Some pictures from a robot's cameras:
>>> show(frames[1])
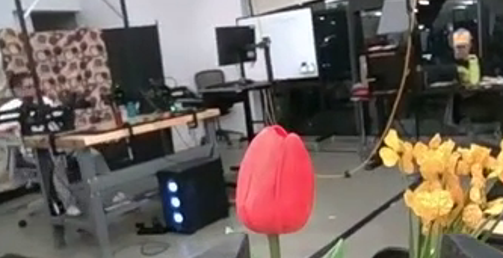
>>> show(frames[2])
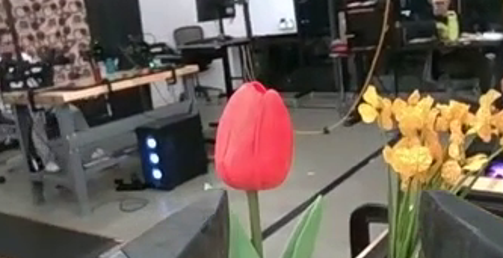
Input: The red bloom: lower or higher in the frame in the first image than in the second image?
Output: lower
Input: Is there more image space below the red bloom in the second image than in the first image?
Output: yes
